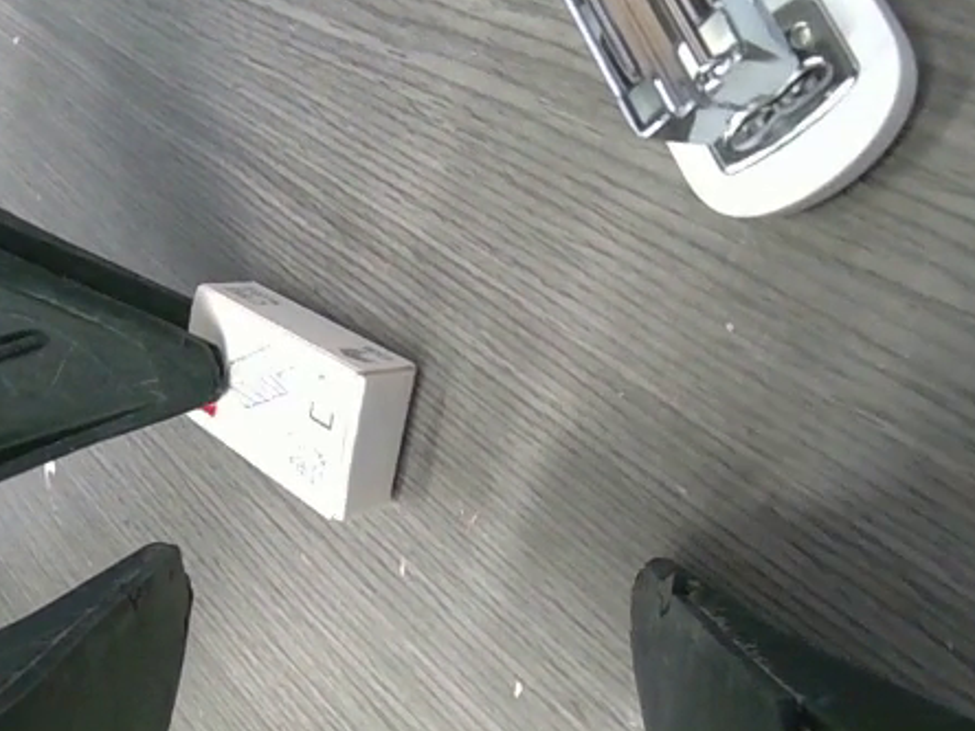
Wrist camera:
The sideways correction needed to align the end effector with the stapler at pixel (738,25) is 0.037 m to the right.
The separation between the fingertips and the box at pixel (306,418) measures 0.047 m.
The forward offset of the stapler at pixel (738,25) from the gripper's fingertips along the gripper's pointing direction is 0.019 m.
